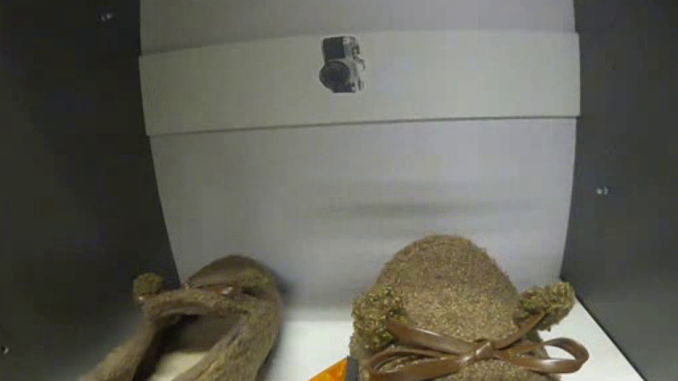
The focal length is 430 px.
Taking depth into account, the spot at pixel [39, 110] and the spot at pixel [302, 199] are 203 mm apart.
In camera coordinates, the spot at pixel [39, 110] has a depth of 198 mm.
Between the spot at pixel [612, 25] and the spot at pixel [329, 254], the one that comes first in depth is the spot at pixel [612, 25].
Relative to the camera, the spot at pixel [555, 53] sits at a depth of 282 mm.
Measured from the camera, the spot at pixel [302, 199] is 331 mm away.
The spot at pixel [333, 125] appears at a camera distance of 313 mm.
